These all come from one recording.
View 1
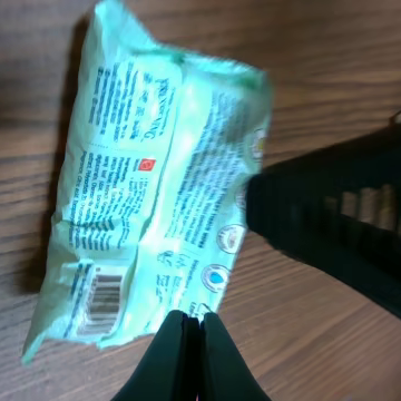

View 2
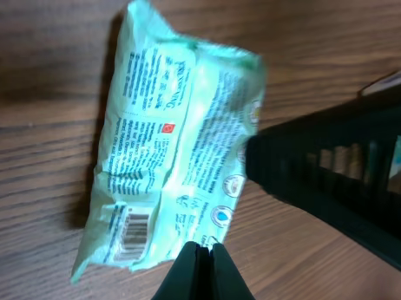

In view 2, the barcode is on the left.
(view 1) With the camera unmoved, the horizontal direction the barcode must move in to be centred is right.
